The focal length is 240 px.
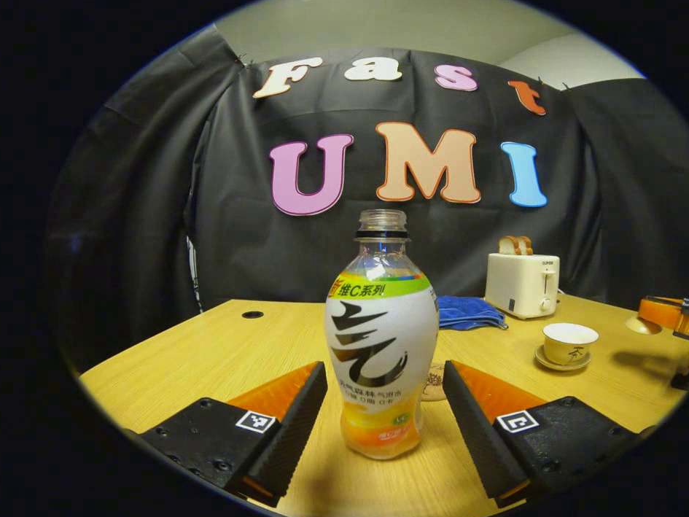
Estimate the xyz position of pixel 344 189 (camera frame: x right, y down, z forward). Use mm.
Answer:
(-6, -256, 734)

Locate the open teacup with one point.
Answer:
(569, 343)

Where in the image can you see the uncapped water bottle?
(381, 340)

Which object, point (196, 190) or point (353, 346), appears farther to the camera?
point (196, 190)

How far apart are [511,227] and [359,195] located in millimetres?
553

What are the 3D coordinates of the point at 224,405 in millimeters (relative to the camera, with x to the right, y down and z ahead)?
(-59, 73, 76)

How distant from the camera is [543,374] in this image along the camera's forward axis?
189mm

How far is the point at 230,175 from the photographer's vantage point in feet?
2.455

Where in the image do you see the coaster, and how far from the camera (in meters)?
(434, 382), 0.233 meters

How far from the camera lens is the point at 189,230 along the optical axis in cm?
71.2

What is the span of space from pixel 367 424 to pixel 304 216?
732 millimetres

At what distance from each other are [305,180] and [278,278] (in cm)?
39.3

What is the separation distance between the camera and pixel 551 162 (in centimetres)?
59.3

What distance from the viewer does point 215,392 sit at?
215 millimetres

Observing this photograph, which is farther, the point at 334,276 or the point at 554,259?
the point at 334,276

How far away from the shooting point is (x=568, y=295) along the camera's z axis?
0.553 meters

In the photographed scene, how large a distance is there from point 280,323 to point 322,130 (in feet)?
2.361

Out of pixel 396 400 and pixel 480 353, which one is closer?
pixel 396 400

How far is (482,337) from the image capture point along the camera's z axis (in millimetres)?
359

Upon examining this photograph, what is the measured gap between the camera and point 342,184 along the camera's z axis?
0.733 metres
